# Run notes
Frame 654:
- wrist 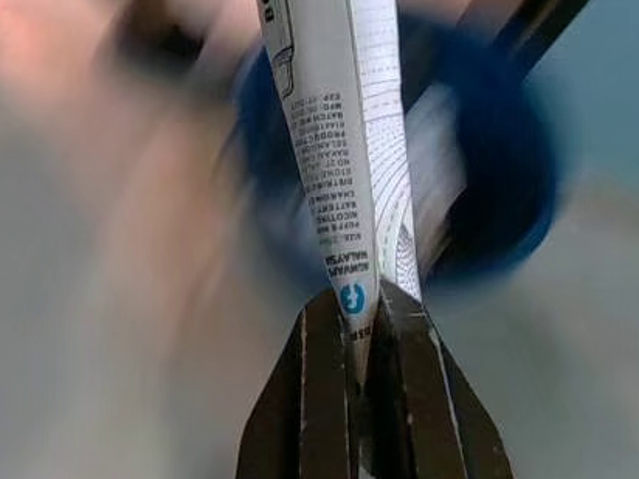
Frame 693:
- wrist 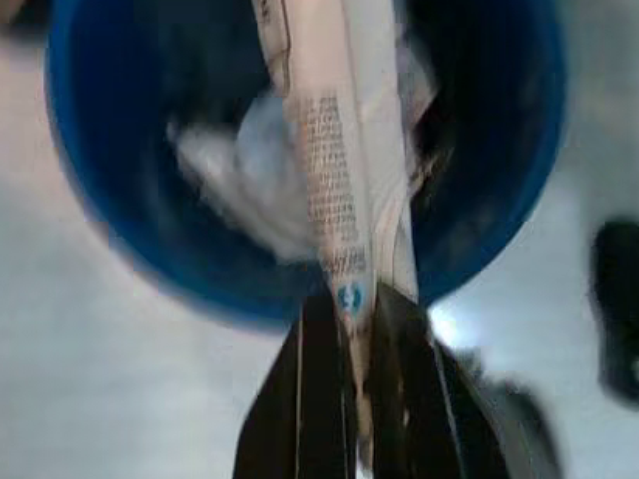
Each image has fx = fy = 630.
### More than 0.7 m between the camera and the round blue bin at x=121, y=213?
no

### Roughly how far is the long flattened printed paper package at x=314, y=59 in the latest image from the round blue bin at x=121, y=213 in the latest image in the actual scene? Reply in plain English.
approx 0.296 m

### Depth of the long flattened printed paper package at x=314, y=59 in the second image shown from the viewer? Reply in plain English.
It's 0.098 m away.

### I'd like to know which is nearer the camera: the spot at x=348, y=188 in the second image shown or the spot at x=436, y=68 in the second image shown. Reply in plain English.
The spot at x=348, y=188 in the second image shown, it seems.

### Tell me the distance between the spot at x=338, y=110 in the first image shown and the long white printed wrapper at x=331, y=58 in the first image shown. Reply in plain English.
Best guess: 0.008 m.

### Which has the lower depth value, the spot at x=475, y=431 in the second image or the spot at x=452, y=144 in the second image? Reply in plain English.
The spot at x=475, y=431 in the second image, by the look of it.

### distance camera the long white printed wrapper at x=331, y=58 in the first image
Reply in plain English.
0.089 m or so.

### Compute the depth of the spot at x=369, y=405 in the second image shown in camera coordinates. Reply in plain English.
0.097 m or so.

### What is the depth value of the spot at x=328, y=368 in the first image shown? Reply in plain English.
Approximately 0.081 m.

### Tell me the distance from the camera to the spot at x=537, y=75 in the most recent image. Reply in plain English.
Roughly 0.357 m from the viewpoint.

